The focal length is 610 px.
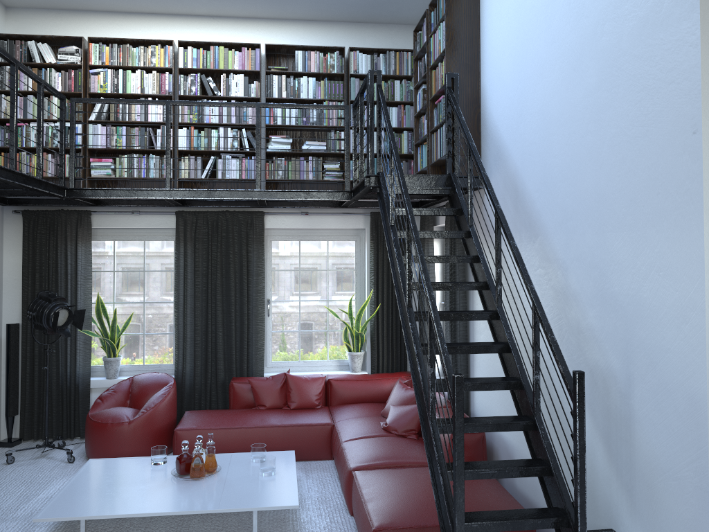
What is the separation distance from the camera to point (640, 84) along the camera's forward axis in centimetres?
278

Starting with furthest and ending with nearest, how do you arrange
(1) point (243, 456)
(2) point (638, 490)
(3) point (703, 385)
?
1. (1) point (243, 456)
2. (2) point (638, 490)
3. (3) point (703, 385)

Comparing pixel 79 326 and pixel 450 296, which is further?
pixel 79 326

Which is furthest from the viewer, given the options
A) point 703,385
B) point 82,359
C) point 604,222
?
point 82,359

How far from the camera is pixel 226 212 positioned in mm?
6586

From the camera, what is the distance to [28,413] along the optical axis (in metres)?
6.28

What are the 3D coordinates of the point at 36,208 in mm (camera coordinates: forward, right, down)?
(6453, -3346, -349)

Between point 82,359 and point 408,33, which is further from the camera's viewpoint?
point 408,33

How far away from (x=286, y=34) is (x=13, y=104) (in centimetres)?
317

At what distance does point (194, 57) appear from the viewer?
643cm

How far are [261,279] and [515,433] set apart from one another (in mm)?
3315

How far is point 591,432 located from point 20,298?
5.72 metres

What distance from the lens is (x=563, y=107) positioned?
354cm

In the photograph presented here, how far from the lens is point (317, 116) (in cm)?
658

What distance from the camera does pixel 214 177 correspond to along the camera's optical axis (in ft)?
21.9

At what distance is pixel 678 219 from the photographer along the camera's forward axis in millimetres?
2517

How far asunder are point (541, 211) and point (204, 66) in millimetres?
4126

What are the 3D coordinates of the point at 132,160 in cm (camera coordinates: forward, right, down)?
(633, -229, -84)

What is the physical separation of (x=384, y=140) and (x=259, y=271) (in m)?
1.96

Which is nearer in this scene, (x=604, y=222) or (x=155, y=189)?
(x=604, y=222)

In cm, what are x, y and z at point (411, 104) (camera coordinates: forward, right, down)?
(680, 63, -151)

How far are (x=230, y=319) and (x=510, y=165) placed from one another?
3.55 m

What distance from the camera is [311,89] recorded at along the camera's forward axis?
6581 millimetres
